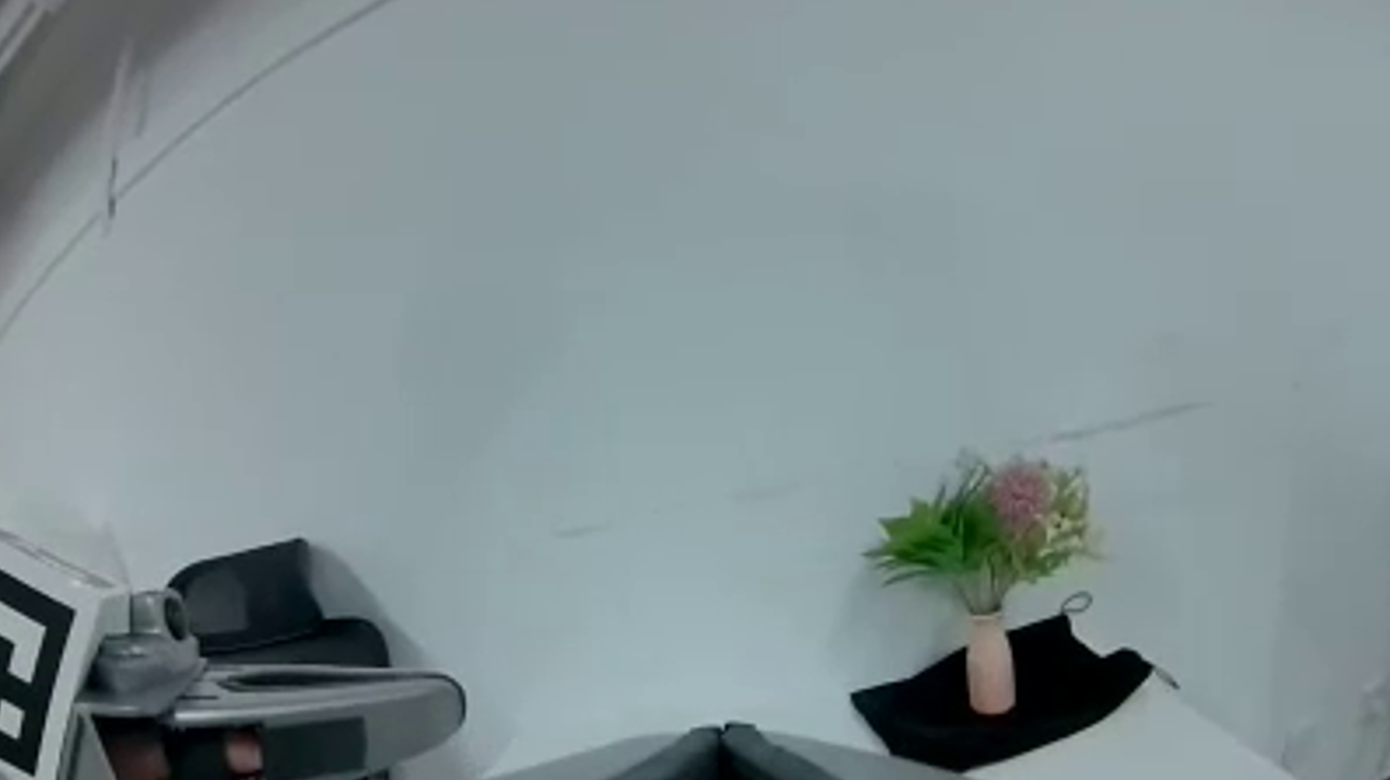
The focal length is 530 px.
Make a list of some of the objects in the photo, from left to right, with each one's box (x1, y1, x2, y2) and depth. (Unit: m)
1. black cloth: [851, 616, 1152, 773], 0.557 m
2. pink flower vase: [966, 612, 1015, 717], 0.573 m

